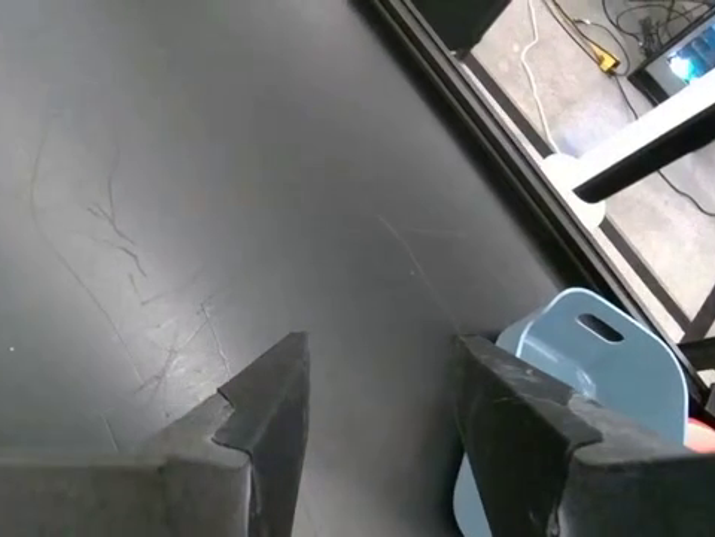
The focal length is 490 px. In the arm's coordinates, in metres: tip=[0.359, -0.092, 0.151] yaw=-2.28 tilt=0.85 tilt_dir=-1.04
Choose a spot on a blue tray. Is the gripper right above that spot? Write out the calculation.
Blue tray: at (593, 358)
Spot straight below the gripper: (243, 431)
Offset right in the image ≈ 0.225 m
Offset up in the image ≈ 0.054 m
Image right, in the arm's axes = (cos(yaw), sin(yaw)) = (cos(-2.28), sin(-2.28)) = (-0.651, -0.759)
Image up, in the arm's axes = (-sin(yaw), cos(yaw)) = (0.759, -0.651)
Move = offset right × image right + offset up × image up = 0.225 × (-0.651, -0.759) + 0.054 × (0.759, -0.651) = (-0.105, -0.206) m
Target = tip + move = (0.359, -0.092) + (-0.105, -0.206) = (0.254, -0.298) m
Distance to move = √((-0.105)² + (-0.206)²) = 0.231 m
Lined up (within 0.02 m)? 0.231 ≥ 0.02, so no
